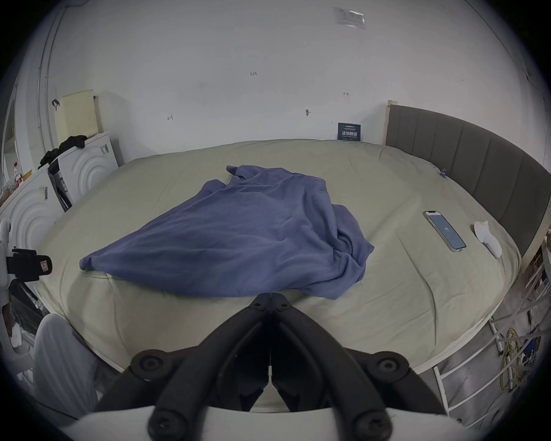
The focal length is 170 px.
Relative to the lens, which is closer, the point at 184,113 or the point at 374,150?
the point at 374,150

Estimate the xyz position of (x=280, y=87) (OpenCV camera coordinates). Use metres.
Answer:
(0.037, -0.842, 0.880)

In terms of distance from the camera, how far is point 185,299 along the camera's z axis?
0.659 feet

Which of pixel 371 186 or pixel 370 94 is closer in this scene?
pixel 371 186

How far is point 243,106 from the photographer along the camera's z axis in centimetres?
94.6

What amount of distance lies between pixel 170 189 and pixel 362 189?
23.06 inches

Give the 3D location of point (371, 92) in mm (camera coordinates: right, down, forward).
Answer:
(676, -888, 851)

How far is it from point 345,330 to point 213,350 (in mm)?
184

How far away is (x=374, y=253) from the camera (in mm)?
262

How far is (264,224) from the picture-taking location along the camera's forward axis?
28.6 cm

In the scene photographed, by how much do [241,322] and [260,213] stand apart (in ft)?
0.80

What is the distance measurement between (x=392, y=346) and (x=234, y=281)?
225 millimetres

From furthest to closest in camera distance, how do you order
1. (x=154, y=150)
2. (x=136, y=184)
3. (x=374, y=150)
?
(x=154, y=150), (x=374, y=150), (x=136, y=184)

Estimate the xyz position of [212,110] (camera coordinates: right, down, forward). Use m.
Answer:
(-0.418, -0.738, 0.950)

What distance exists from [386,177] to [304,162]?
30.5 centimetres

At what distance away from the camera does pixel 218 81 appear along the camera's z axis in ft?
2.73

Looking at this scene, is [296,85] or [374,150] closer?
[374,150]

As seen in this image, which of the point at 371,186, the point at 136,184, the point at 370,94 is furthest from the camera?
the point at 370,94

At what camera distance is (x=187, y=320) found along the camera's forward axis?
0.18 meters

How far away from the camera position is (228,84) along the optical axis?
853mm

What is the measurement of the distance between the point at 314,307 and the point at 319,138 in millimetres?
1145

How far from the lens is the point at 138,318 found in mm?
166

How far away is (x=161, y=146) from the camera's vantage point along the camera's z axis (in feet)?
3.50
